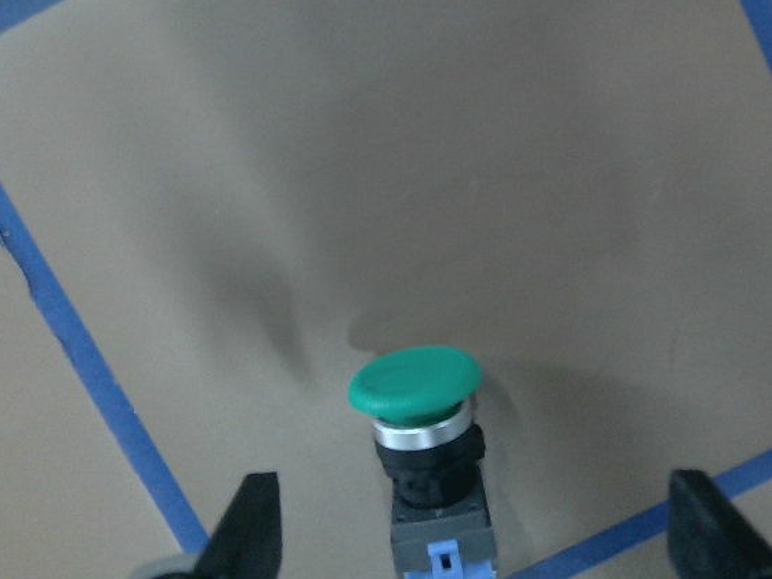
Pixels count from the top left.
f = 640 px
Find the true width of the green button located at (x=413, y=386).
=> Probably around 3.7 cm.
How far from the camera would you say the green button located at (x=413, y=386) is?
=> 17.3 cm, roughly.
